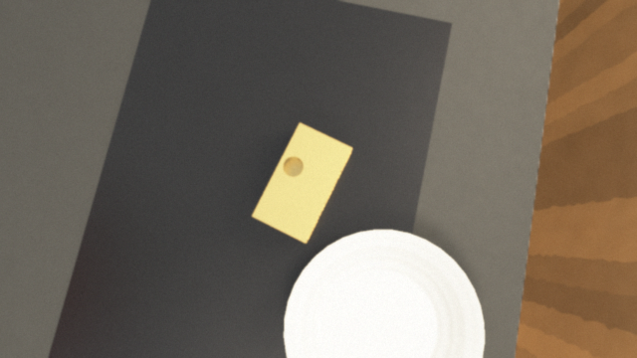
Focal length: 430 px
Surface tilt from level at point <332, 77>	0 degrees
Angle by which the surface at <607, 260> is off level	90 degrees
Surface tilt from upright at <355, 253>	64 degrees
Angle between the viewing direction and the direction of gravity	8 degrees
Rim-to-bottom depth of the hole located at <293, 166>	2.0 centimeters
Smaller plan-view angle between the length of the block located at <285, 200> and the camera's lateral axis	64 degrees
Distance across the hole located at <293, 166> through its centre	2.5 centimeters
